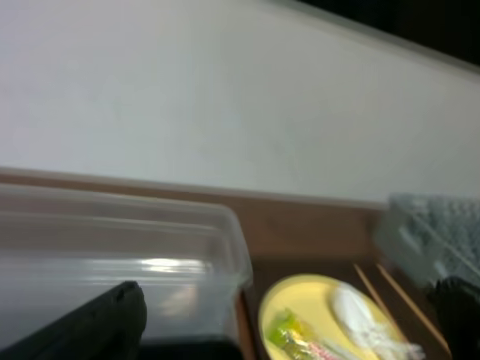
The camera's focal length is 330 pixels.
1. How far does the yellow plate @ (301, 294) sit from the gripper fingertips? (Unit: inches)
14.9 in
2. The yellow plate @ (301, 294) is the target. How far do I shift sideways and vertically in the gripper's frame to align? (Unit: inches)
0.8 in right, then 10.6 in down
